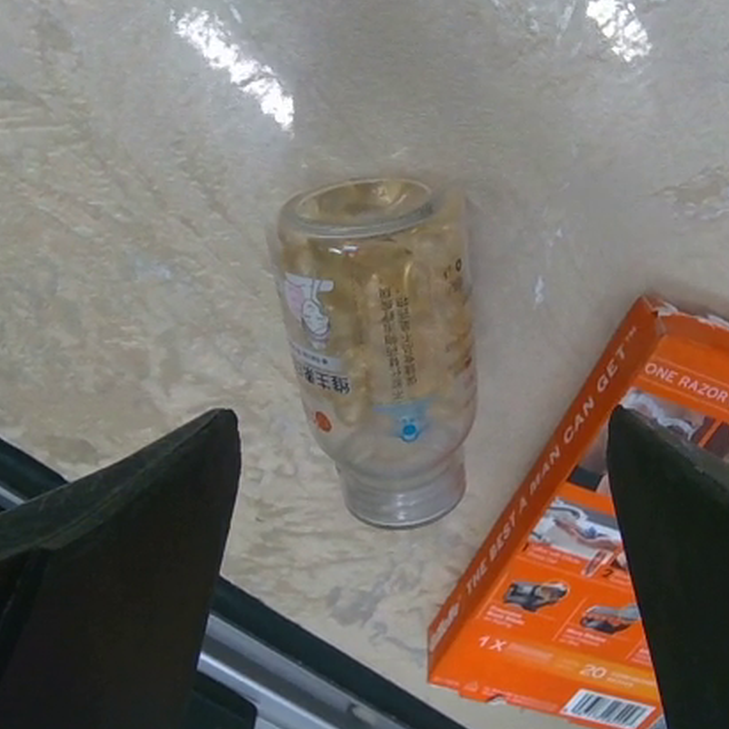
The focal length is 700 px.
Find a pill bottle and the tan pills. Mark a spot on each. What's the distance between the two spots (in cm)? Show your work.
Pill bottle: at (375, 346), depth ≈ 17.0 cm
Tan pills: at (382, 281), depth ≈ 16.4 cm
Difference in the image plane ≈ 1.6 cm
Depth difference = 17.0 - 16.4 = 0.6 cm
Distance = √(difference in the image plane² + depth difference²) = √(1.6² + 0.6²) = 1.7 cm
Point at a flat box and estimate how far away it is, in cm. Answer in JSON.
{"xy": [572, 572], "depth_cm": 24.4}
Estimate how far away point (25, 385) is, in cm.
23.4
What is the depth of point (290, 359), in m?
0.23
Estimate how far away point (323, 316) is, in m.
0.17
